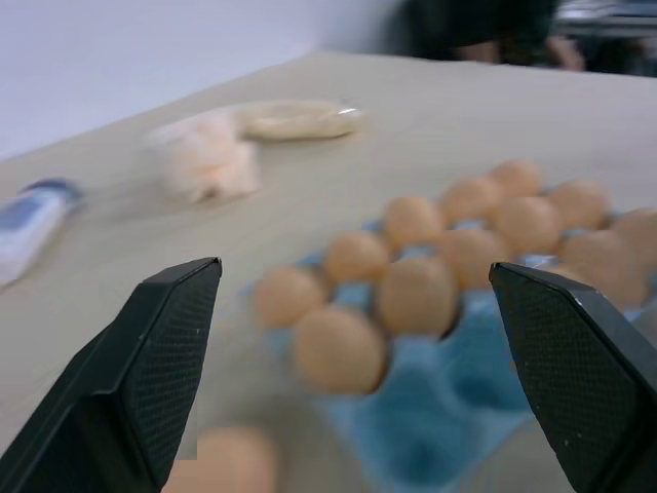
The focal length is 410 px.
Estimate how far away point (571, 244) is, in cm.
20.3
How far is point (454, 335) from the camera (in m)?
0.174
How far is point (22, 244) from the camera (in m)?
0.325
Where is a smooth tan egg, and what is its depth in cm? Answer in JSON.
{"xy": [288, 292], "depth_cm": 20.0}
